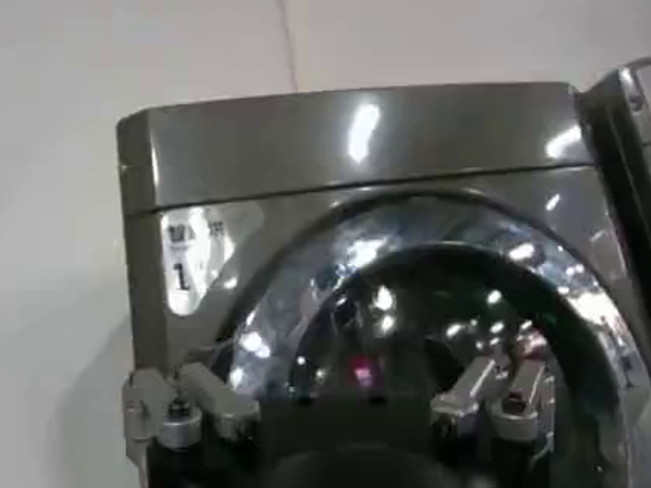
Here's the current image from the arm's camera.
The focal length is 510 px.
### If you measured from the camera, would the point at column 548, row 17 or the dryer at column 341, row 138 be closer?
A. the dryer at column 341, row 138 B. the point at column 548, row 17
A

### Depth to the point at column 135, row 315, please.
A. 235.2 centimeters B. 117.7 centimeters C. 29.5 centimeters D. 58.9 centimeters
D

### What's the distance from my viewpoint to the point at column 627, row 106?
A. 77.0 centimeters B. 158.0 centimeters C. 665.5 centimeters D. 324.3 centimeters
A

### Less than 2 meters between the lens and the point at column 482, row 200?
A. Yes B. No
A

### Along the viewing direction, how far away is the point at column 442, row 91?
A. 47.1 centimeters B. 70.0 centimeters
B

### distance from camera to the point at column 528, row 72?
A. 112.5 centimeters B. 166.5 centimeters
B

